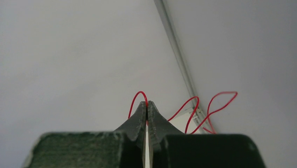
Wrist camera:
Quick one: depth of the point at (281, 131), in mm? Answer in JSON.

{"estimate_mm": 281}

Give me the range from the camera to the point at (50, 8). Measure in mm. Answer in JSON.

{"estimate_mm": 475}

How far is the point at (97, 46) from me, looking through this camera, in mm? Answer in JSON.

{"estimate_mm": 564}

